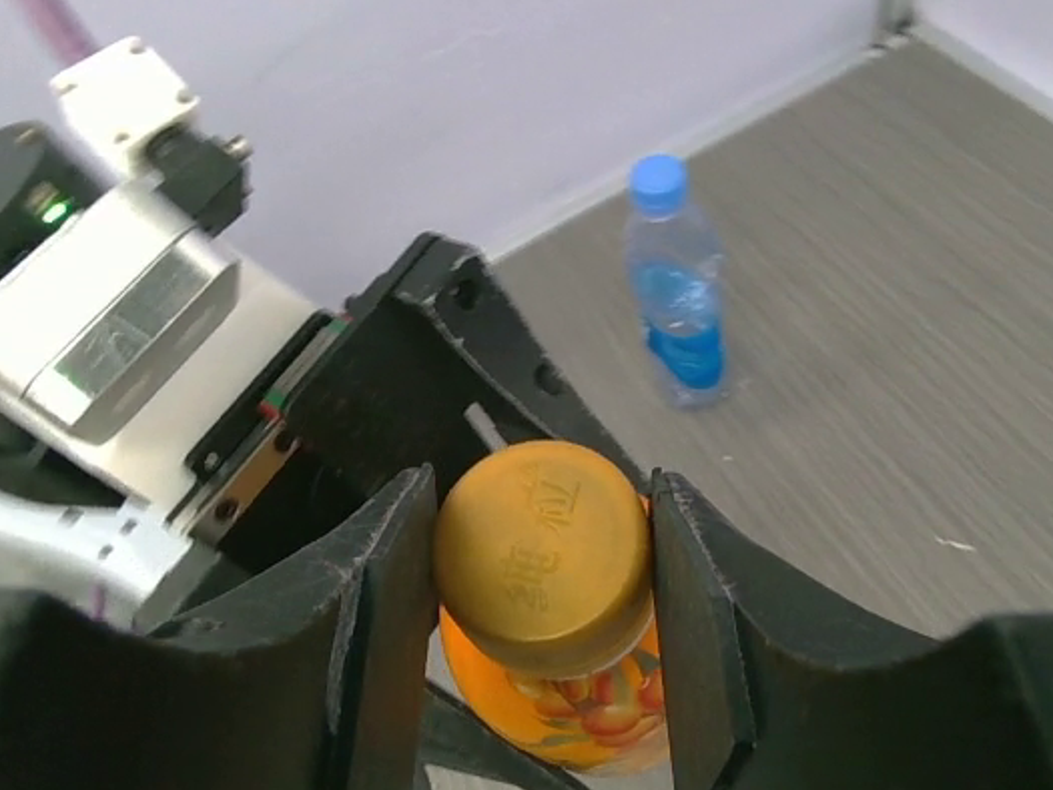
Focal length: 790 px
1. If the camera moved only as far as the blue cap seen at 658,181 is away, would it still fall short of the squat orange bottle seen at 542,546?
no
2. When a scanner sweeps this picture from top to bottom, does it reach the blue cap seen at 658,181 later than the squat orange bottle seen at 542,546?
no
3. If a lamp at the camera lit two equally pale objects, which would get less light, the squat orange bottle seen at 542,546 or the blue cap seen at 658,181?
the blue cap
